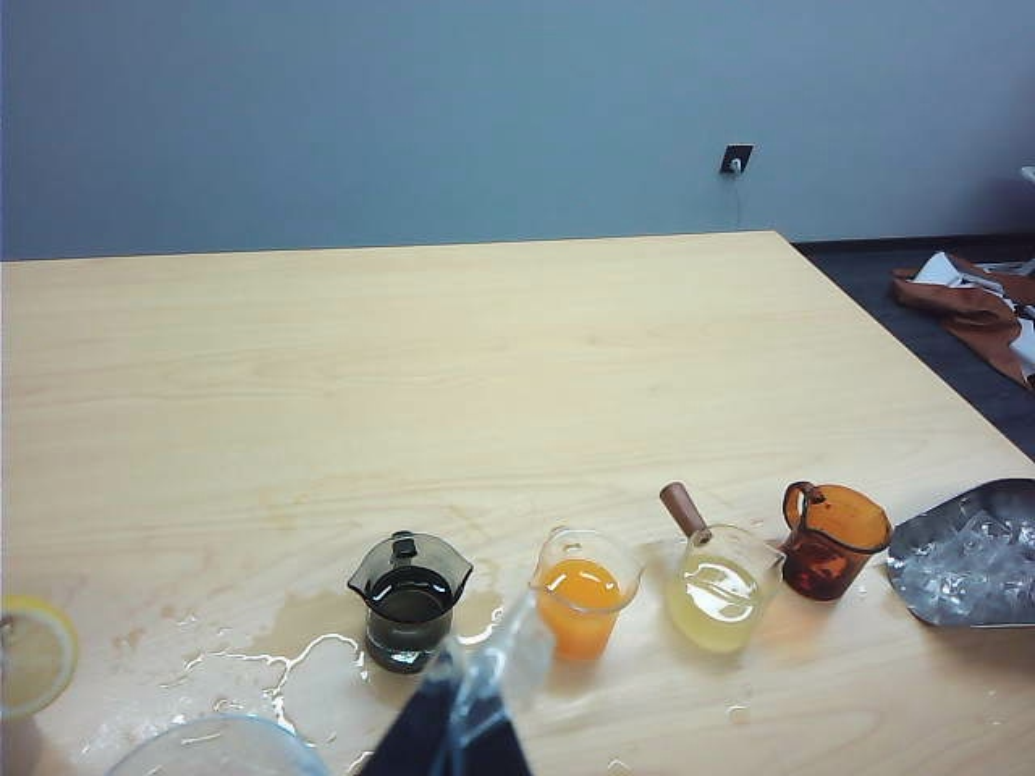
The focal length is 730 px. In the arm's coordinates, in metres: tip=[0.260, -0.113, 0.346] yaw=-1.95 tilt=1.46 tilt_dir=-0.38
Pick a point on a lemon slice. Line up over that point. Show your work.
Lemon slice: at (33, 655)
Going straight down, the gripper lands: below the picture
Error right in the picture: about -0.184 m
Error up in the picture: about 0.130 m
Picture right, in the arm's axes = (cos(yaw), sin(yaw)) = (cos(-1.95), sin(-1.95)) = (-0.370, -0.929)
Picture up, in the arm's axes = (-sin(yaw), cos(yaw)) = (0.929, -0.370)
Move = error right * picture right + error up * picture up = -0.184 * (-0.370, -0.929) + 0.130 * (0.929, -0.370) = (0.189, 0.123) m
New position = tip + move = (0.260, -0.113) + (0.189, 0.123) = (0.449, 0.010) m
Distance to move = sqrt(0.189^2 + 0.123^2) = 0.225 m
Lined up to begin with (within 0.02 m)? 0.225 >= 0.02, so no
